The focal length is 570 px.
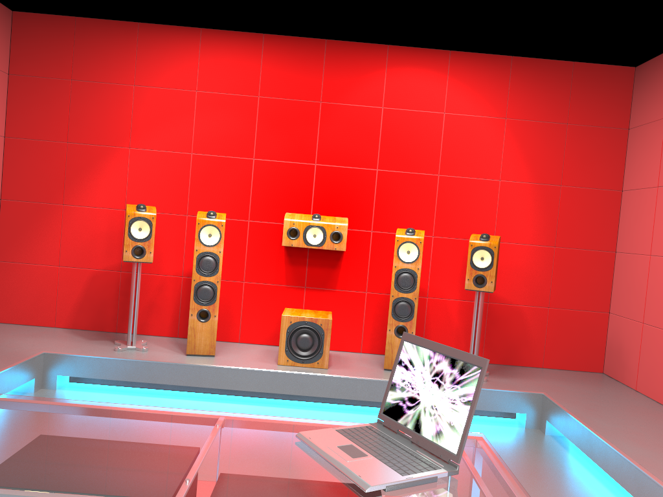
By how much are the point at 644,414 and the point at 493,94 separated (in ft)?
8.48

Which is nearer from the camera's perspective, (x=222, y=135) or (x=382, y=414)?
(x=382, y=414)

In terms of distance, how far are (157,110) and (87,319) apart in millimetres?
1777

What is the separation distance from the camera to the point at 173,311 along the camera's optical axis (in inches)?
184

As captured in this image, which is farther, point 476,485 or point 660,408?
point 660,408

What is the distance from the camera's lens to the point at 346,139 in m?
4.62

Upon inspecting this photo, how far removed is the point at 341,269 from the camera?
4.66 metres

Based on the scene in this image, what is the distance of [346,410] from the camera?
398 centimetres

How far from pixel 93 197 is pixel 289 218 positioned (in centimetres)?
161

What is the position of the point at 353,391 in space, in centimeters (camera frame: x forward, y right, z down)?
(391, 15, 98)

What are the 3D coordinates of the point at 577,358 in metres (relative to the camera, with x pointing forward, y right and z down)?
(4.71, 2.02, 0.90)

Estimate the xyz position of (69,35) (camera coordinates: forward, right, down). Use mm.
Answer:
(4570, -2085, -1693)

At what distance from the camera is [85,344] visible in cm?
419

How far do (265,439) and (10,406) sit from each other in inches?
28.7

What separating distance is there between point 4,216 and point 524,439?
426 cm

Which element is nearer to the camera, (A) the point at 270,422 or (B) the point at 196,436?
(B) the point at 196,436

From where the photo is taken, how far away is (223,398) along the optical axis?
13.2 ft

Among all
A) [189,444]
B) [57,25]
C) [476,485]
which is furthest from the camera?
[57,25]

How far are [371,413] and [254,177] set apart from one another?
2045 millimetres

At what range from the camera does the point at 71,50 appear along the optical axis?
457 cm

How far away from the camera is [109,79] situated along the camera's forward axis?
459 centimetres

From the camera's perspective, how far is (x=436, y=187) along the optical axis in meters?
4.64

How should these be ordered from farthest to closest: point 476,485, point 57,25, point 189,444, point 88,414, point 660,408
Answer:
point 57,25 > point 660,408 > point 88,414 > point 189,444 > point 476,485
